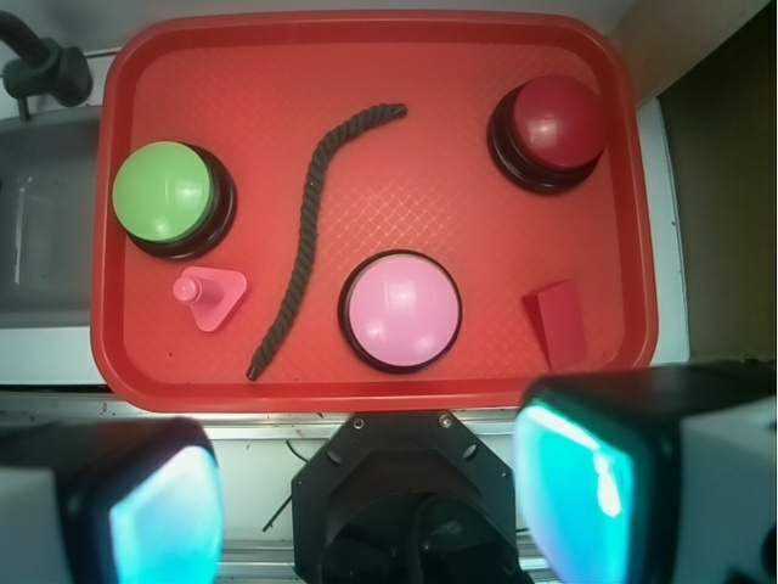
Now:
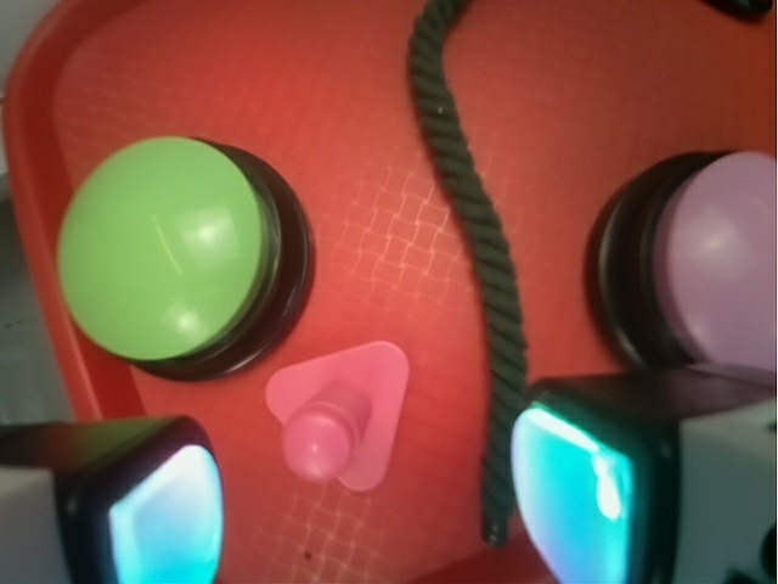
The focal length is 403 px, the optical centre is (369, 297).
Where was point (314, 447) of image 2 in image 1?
[183, 288]
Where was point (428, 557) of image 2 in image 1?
[220, 374]
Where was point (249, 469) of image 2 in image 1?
[160, 304]
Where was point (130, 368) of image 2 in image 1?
[126, 237]
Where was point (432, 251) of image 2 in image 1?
[284, 244]
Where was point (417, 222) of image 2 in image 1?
[284, 228]
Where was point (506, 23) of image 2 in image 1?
[373, 152]
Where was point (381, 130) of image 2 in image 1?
[288, 179]
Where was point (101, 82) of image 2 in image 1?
[168, 85]
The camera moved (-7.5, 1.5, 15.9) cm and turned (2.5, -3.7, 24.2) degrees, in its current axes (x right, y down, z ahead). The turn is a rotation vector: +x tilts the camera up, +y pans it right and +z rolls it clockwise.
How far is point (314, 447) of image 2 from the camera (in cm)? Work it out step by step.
Match in image 1: (183, 288)
Lens distortion: small
With the camera's turn undone = (183, 288) rotated by (-2.5, 3.7, -24.2) degrees = (228, 375)
Disparity in x = 228 − 314 = -86 px
Pixels from centre = 228 − 369 = -141 px
Depth = (focal length × move right − pixels from centre × move ahead) / disparity = (403 × (-7.5) − (-141) × 15.9) / (-86) = (-3022.5 − (-2241.9)) / (-86) = -780.6 / (-86) = 9.1 cm
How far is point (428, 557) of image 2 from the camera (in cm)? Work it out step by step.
Match in image 1: (220, 374)
Lens distortion: too large to triangulate
Estimated depth ≈ 13.2 cm
